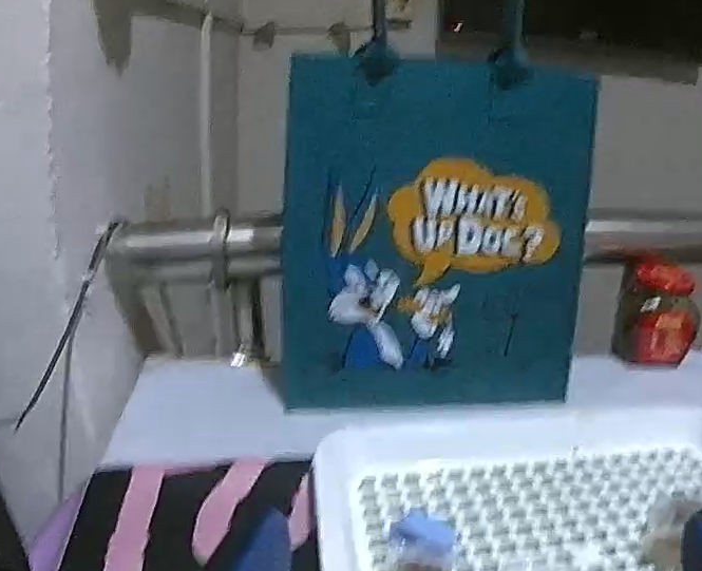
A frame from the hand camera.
Compute the depth of the red-lidded jar in camera coordinates. I need it in mm. Digits only.

598

Compute the depth of the spot at pixel 347,537 in camera coordinates. I need it in mm. Digits only.

363

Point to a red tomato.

No red tomato visible

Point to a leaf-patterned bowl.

Leaf-patterned bowl not visible

